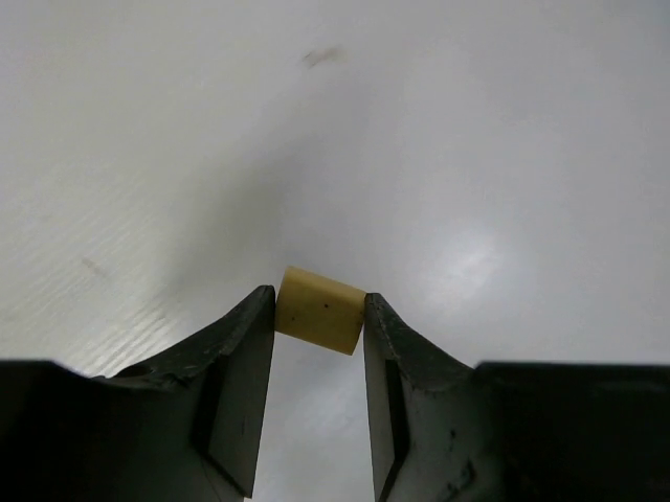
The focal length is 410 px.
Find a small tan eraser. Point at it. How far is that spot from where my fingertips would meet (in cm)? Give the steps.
Where the fingertips would meet: at (318, 300), depth ≈ 14.9 cm
Small tan eraser: at (319, 309), depth ≈ 14.1 cm
Forward = object depth − fingertip depth = 14.1 − 14.9 = -0.8 cm
Right of the fingertips ≈ 0.1 cm
Down from the fingertips ≈ 0.2 cm
Straight-line distance = √(forward² + right² + down²) = √((-0.8)² + 0.1² + 0.2²) = 0.8 cm
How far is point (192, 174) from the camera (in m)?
0.24
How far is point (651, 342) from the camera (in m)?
0.33
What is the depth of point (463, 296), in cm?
28.4
